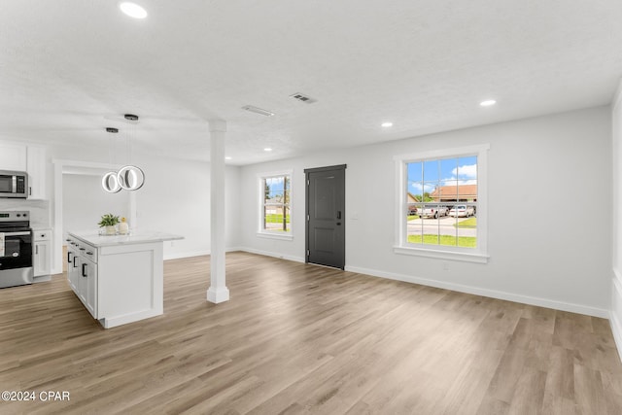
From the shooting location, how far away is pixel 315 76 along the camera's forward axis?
281 cm

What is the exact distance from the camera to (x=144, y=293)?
3566 millimetres

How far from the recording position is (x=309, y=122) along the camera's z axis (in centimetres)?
434

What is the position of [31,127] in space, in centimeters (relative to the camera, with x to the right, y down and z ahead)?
(-417, -119, 457)

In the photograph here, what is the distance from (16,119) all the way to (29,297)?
2491 mm

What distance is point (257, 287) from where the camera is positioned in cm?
494

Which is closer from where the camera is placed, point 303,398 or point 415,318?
point 303,398

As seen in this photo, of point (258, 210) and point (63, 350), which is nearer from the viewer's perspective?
point (63, 350)

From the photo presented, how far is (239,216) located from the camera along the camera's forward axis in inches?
352

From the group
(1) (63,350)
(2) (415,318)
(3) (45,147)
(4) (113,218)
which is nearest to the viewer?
(1) (63,350)

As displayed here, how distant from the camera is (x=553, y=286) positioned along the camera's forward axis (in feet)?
12.8

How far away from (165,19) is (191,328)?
2.83 meters

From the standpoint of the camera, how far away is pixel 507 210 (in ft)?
13.9

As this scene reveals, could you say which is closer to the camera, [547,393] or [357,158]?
[547,393]

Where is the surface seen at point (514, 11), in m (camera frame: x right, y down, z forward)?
(1.23, -1.19, 1.86)

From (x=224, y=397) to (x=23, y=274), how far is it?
514 centimetres

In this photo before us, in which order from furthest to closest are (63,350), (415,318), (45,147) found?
1. (45,147)
2. (415,318)
3. (63,350)

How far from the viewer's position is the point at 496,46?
2266mm

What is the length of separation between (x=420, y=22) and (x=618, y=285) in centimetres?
313

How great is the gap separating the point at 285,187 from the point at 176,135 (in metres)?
3.23

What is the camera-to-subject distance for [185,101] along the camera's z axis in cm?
347

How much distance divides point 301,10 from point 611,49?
7.70 feet

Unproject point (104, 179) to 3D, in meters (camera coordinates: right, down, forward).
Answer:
(-3.19, -0.44, 4.73)
